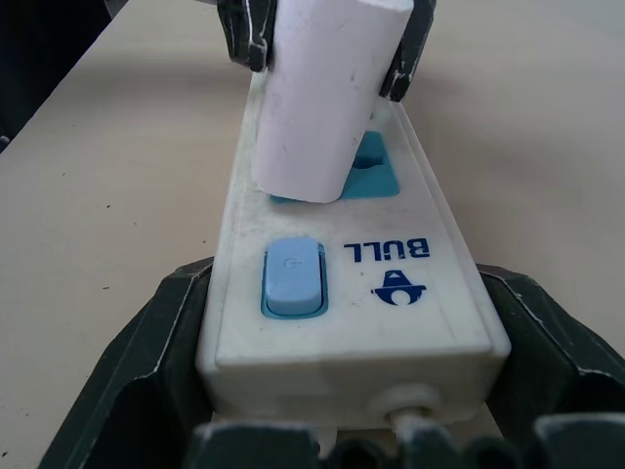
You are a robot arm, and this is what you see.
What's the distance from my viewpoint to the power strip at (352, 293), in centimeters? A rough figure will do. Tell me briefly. In camera coordinates, the power strip at (352, 293) has a depth of 8 centimeters.
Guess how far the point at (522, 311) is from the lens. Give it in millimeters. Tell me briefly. The point at (522, 311) appears at a camera distance of 68 millimeters.
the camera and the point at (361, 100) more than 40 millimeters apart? yes
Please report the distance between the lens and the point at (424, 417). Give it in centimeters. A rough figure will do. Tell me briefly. The point at (424, 417) lies at roughly 7 centimeters from the camera.
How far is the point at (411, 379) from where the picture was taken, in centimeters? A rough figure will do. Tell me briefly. Looking through the camera, the point at (411, 379) is about 7 centimeters away.
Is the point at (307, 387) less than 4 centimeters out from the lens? no
